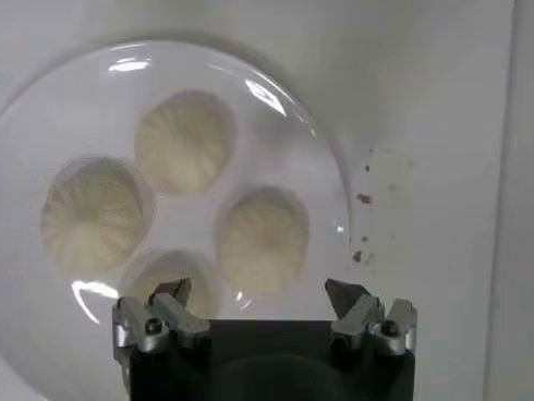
Query: Would you mind estimating how wide the baozi is, in mm?
Result: Approximately 92 mm.
Query: The baozi — depth, in mm?
Result: Approximately 309 mm.
Query: Can you measure the plate seen at (21, 120) to the baozi seen at (185, 142), in mm?
Result: Approximately 128 mm.
